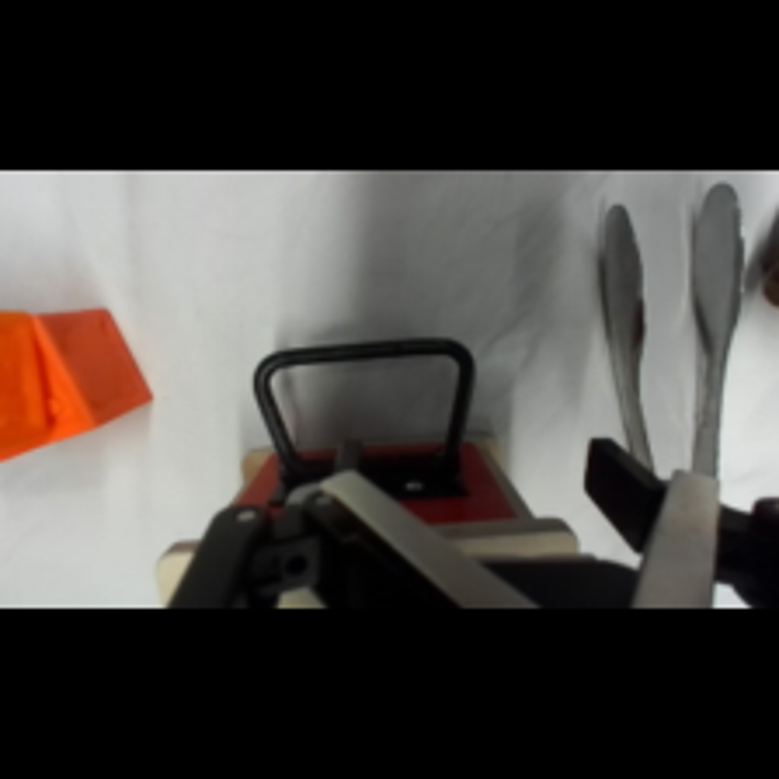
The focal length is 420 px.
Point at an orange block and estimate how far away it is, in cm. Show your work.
Pixel: (60, 373)
Opposite edges: (72, 315), (76, 433)
Size in the image = sqrt((76 - 72)^2 + (433 - 315)^2) = 118 px
True size: about 5.8 cm
Depth = focal length * true size / size in the image = 420 * 5.8 / 118 = 20.6 cm
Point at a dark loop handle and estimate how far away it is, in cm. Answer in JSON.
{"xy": [293, 467], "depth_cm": 19.7}
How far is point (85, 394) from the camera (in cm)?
20.0
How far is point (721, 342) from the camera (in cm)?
22.9
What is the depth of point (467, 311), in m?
0.24
